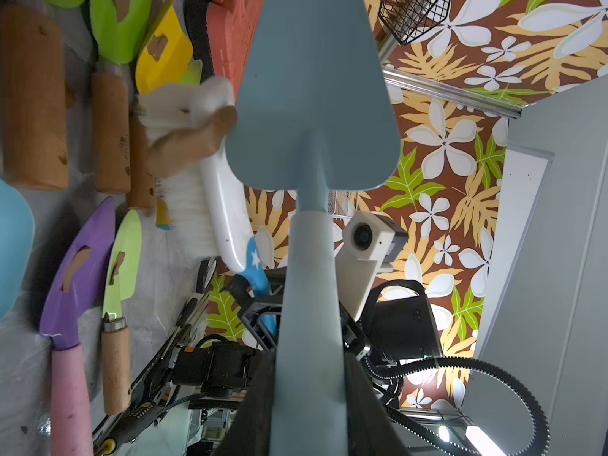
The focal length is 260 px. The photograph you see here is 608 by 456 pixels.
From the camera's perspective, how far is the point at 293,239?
94mm

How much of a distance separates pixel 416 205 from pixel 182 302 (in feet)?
2.426

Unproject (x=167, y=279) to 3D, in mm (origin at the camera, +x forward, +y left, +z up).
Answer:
(418, 222, -79)

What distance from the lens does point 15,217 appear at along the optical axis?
0.135m

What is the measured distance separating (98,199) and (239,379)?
0.378 m

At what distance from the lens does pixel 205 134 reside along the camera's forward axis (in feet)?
0.320

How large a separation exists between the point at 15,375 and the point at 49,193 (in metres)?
0.113

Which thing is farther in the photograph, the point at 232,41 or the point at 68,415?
the point at 232,41

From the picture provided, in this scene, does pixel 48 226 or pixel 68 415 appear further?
pixel 68 415

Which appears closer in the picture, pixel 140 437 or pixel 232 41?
pixel 232 41

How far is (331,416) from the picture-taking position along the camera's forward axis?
68 millimetres

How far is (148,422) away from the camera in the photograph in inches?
14.24

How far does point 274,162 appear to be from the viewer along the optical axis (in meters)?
0.110

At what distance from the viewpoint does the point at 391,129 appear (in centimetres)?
10.5

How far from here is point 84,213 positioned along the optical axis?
0.207 meters

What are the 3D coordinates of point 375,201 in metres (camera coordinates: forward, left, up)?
(0.838, -0.235, 0.080)

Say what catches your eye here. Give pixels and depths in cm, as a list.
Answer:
- pale-blue trowel (315, 118): 11.1 cm

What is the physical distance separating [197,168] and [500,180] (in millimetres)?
1094
